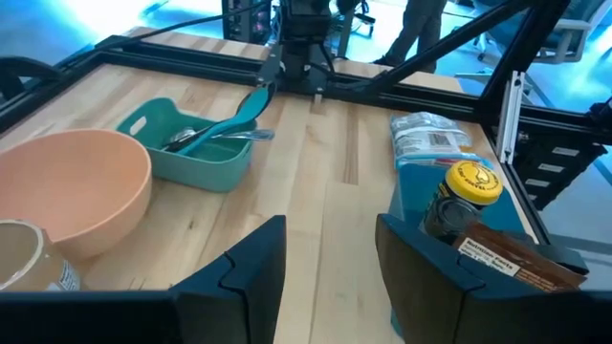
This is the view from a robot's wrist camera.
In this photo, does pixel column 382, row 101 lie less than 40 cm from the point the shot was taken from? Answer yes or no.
No

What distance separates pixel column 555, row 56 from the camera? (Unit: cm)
203.1 cm

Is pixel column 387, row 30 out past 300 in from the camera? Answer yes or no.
No

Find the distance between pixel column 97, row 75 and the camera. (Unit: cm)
55.0 cm

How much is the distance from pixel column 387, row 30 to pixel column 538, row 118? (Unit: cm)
301.0 cm

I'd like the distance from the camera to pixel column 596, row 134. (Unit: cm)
56.2 cm

